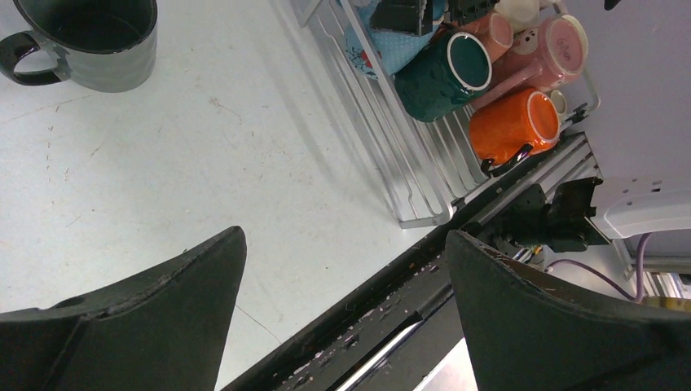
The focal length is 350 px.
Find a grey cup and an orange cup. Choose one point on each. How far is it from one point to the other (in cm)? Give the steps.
Grey cup: at (94, 34), depth ≈ 33.2 cm
Orange cup: at (514, 125), depth ≈ 43.9 cm
Offset in the image plane ≈ 45.7 cm
Depth offset = 43.9 - 33.2 = 10.7 cm
Straight-line distance = √(offset in the image plane² + depth offset²) = √(45.7² + 10.7²) = 46.9 cm
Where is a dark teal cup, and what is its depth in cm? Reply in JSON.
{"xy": [445, 77], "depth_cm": 37.9}
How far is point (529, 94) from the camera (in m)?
0.436
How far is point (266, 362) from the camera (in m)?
0.372
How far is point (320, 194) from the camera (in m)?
0.425
